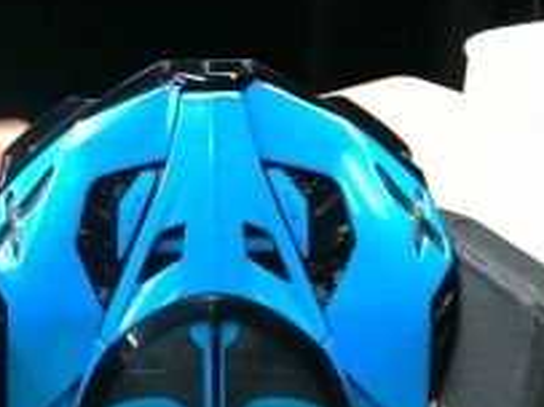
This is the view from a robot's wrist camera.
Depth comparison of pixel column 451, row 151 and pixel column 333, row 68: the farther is pixel column 333, row 68.
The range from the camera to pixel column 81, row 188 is 7.0 cm.
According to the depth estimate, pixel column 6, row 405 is 7.0 cm from the camera.
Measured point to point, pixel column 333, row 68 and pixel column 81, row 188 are 137.6 cm apart.
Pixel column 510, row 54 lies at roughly 28.4 cm from the camera.
